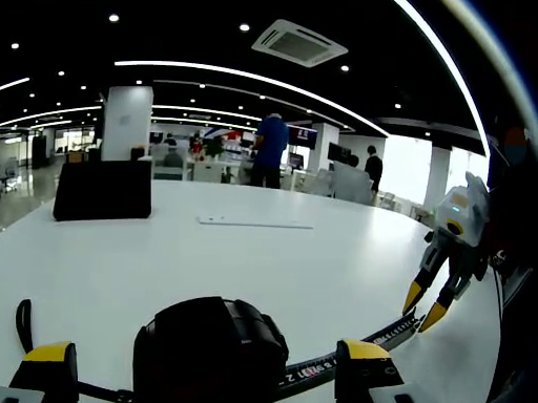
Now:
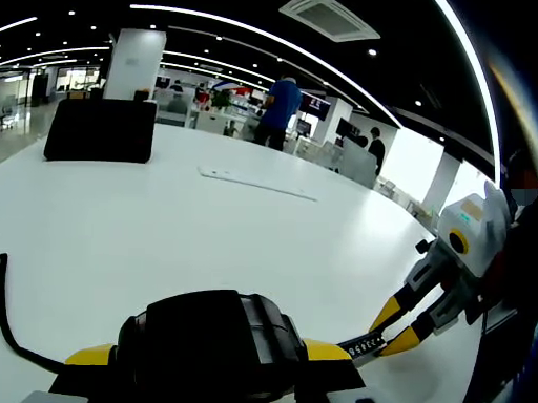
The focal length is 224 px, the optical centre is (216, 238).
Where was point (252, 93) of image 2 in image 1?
[243, 136]
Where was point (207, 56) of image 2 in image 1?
[194, 105]
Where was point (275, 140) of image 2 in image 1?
[271, 178]
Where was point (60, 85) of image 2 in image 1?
[58, 147]
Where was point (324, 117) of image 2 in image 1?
[313, 145]
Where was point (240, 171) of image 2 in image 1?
[237, 214]
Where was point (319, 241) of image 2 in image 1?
[321, 265]
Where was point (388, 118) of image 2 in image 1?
[374, 130]
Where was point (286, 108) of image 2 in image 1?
[276, 145]
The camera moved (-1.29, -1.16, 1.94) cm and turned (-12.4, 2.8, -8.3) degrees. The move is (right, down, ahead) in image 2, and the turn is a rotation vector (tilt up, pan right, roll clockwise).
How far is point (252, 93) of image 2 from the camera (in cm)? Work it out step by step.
Same point in image 1: (243, 136)
Lens distortion: too large to triangulate
Estimated depth ≈ 541.3 cm
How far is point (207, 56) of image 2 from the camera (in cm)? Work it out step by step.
Same point in image 1: (194, 105)
Lens distortion: too large to triangulate
Estimated depth ≈ 487.0 cm
